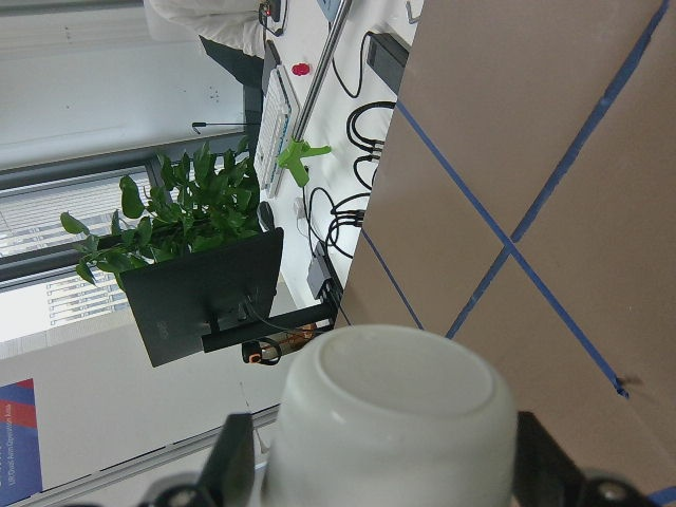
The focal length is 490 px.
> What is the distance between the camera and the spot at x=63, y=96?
It's 329.8 centimetres away.
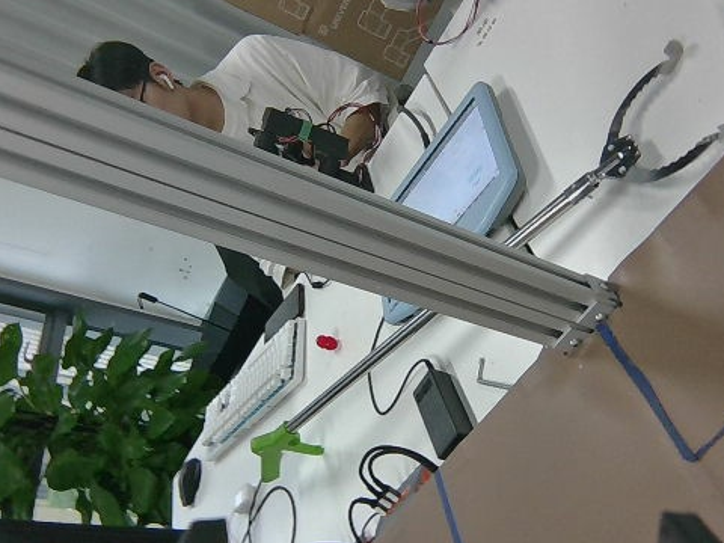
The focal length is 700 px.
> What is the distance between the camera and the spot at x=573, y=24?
It's 84.1 centimetres away.
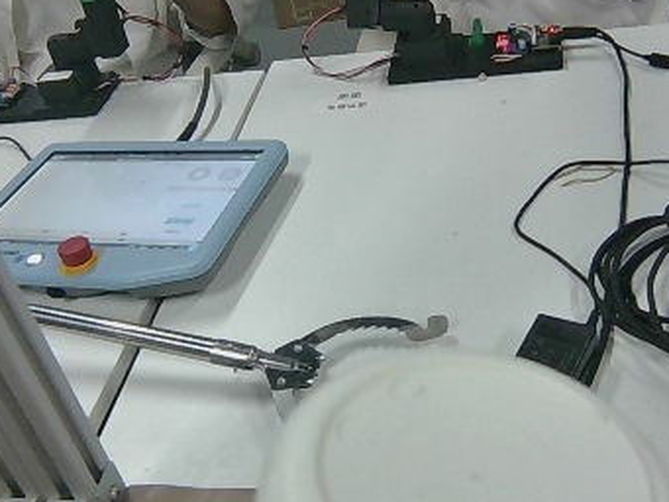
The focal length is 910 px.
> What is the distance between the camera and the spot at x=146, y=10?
It's 131.1 centimetres away.
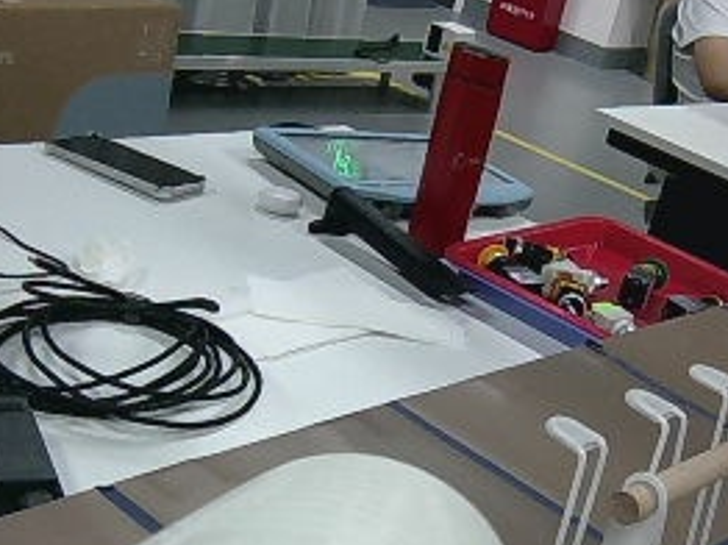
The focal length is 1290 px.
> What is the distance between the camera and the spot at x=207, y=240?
It's 130.3 centimetres away.
